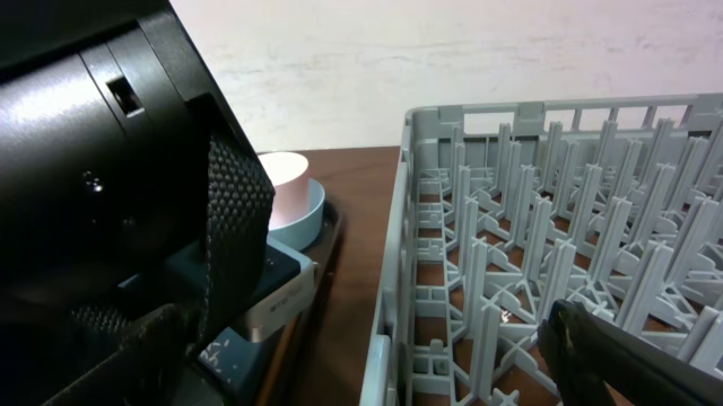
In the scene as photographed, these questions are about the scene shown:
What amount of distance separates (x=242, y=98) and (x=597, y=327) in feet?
2.00

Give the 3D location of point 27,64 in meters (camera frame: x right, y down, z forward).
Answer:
(-0.062, -0.026, 0.068)

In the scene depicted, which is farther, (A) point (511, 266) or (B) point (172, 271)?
(A) point (511, 266)

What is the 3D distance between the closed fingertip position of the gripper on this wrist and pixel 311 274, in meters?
0.09

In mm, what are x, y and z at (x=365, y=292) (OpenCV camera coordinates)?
(7, 82, 331)

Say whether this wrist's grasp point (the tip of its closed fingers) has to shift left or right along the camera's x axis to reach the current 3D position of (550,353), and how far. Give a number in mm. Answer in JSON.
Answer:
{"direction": "right", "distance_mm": 50}

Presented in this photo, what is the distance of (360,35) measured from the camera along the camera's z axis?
53.4cm

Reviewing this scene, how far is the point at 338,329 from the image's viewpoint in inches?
11.72

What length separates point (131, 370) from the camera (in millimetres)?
74

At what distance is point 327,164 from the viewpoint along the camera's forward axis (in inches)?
22.65

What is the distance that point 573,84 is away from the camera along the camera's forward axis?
0.54 metres

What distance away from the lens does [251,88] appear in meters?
0.59

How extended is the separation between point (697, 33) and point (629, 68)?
83mm

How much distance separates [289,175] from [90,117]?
30.9cm

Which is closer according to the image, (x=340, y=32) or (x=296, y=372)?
(x=296, y=372)

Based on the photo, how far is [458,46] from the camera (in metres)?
0.53

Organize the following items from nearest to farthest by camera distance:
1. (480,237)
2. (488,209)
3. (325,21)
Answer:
(480,237) < (488,209) < (325,21)

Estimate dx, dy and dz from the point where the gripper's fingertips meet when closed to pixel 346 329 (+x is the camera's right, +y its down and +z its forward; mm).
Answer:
(-10, 69, 202)

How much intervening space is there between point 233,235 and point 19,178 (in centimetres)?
4.3

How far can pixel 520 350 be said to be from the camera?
239 millimetres

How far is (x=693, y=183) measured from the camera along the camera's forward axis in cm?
39.5

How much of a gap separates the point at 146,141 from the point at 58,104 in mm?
16

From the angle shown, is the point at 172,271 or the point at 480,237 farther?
the point at 480,237

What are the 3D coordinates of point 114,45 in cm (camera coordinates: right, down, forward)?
(-4.9, -3.2, 7.4)

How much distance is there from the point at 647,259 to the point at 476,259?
0.328ft

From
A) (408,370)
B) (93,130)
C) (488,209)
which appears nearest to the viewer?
(93,130)

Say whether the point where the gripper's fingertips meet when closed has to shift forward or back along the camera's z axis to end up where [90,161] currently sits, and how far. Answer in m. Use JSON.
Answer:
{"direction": "back", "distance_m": 0.023}
